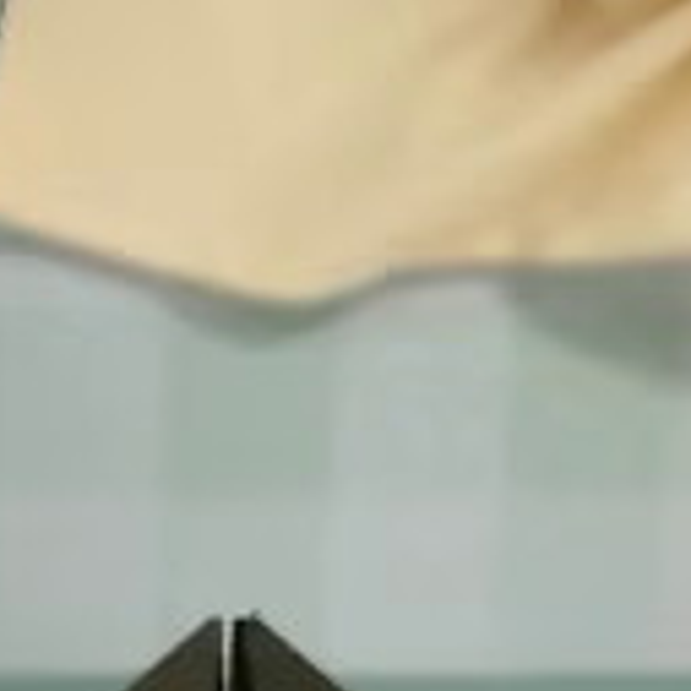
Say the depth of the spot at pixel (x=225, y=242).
Looks like 28.9cm.
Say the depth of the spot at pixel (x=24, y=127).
Looks like 28.1cm.
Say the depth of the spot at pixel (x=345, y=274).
Looks like 29.4cm.
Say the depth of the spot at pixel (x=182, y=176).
Looks like 28.7cm.
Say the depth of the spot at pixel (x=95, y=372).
Looks like 29.0cm.
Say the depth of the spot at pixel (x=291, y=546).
Looks like 30.1cm.
